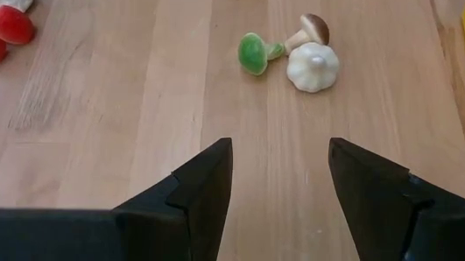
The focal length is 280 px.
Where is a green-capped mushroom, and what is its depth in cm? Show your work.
Position in the image: (257, 52)
Endpoints: (251, 74), (264, 42)
Apparent size = √((264 - 251)² + (74 - 42)²) = 35 px
True size ≈ 2.5 cm
Distance = focal length × true size / apparent size = 280 × 2.5 / 35 = 20.0 cm
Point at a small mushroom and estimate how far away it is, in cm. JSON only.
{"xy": [313, 32], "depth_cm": 20.5}
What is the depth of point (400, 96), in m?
0.211
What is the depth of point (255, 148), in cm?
19.9
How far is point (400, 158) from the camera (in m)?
0.194
